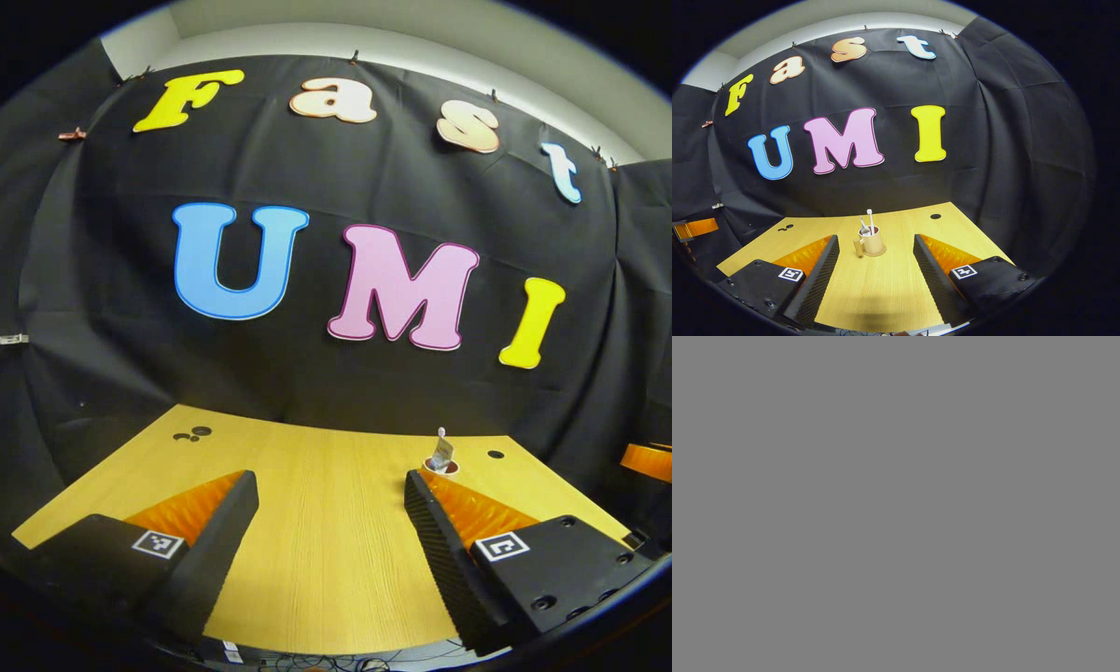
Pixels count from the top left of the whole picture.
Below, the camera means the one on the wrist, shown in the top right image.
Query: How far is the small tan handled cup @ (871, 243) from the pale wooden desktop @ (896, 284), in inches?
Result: 7.7in or so.
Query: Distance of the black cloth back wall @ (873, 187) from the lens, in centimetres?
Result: Looks like 74.9cm.
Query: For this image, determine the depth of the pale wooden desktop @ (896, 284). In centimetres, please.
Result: About 29.9cm from the camera.
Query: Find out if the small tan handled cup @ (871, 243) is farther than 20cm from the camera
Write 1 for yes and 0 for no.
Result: 1
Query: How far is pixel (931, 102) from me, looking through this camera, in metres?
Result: Somewhere near 0.678m.
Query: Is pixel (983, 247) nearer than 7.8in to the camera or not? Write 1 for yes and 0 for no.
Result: 0
